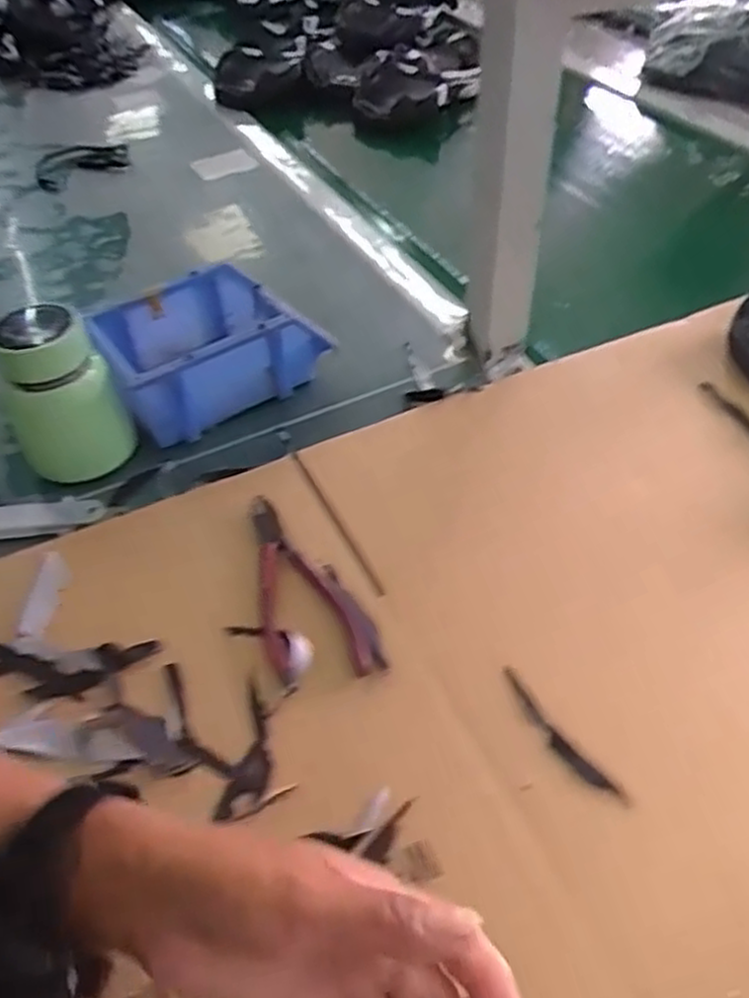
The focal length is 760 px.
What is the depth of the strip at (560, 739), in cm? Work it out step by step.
Endpoints: (503, 668), (625, 802)
Real size ≈ 10.0 cm
Size in the image = √((625 − 503)² + (802 − 668)²) = 181 px
Depth = focal length × real size / size in the image = 760 × 10.0 / 181 = 42.0 cm
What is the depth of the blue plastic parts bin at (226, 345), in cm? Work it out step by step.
Endpoints: (134, 418), (322, 330)
Real size ≈ 17.6 cm
Size in the image = √((322 − 134)² + (418 − 330)²) = 208 px
Depth = focal length × real size / size in the image = 760 × 17.6 / 208 = 64.3 cm
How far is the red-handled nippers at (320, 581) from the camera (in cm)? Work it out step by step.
Endpoints: (259, 497), (384, 671)
Real size ≈ 13.9 cm
Size in the image = √((384 − 259)² + (671 − 497)²) = 214 px
Depth = focal length × real size / size in the image = 760 × 13.9 / 214 = 49.4 cm
